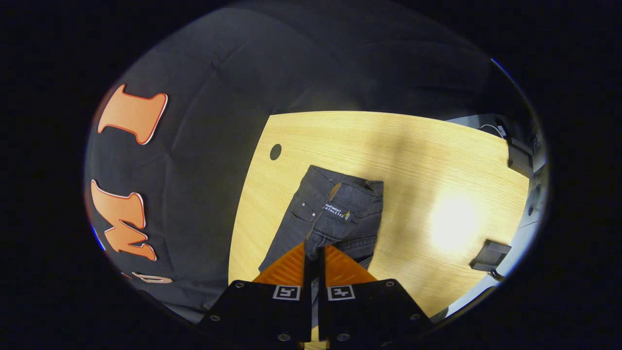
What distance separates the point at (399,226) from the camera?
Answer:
about 21.0 cm
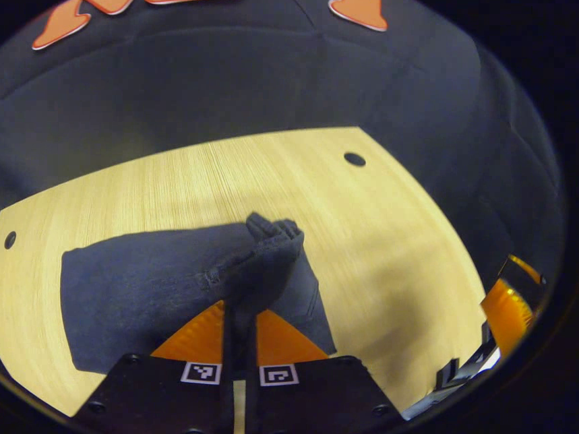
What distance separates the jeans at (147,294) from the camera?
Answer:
about 20.2 cm
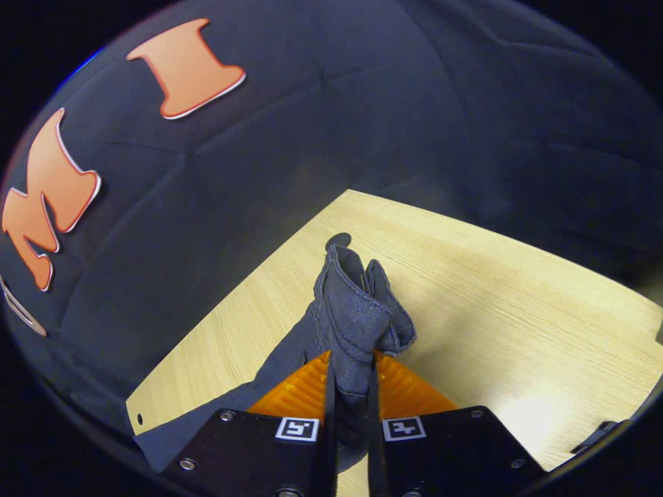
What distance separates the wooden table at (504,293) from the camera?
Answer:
about 22.7 cm
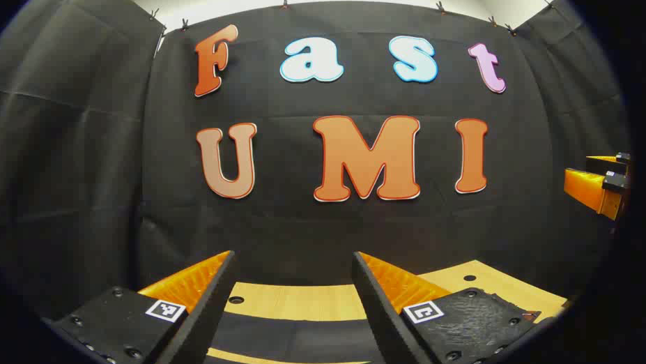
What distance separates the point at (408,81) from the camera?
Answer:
about 70.0 cm
